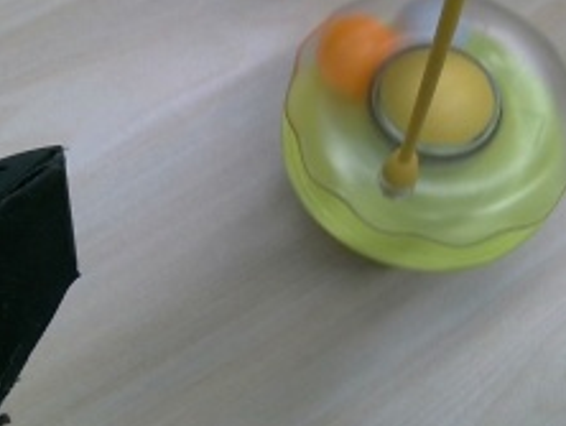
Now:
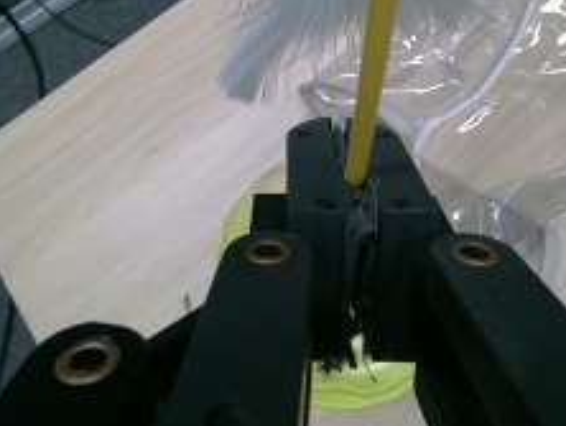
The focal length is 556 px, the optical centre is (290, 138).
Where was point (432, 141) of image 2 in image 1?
out of view
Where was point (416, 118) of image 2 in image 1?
out of view
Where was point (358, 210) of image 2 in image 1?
on the gripper
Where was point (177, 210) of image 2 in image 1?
out of view
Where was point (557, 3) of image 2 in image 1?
out of view
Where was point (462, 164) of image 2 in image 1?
out of view
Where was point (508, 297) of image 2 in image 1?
on the gripper
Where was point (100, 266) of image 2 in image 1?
out of view
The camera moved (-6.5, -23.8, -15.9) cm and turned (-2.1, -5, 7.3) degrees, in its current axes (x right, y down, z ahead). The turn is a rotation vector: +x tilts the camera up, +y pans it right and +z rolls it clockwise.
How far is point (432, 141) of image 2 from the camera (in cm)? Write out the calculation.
Match in image 1: out of view, so can't triangulate
Depth ≈ 43.1 cm
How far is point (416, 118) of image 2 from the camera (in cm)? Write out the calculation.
Match in image 1: out of view, so can't triangulate
Depth ≈ 43.8 cm
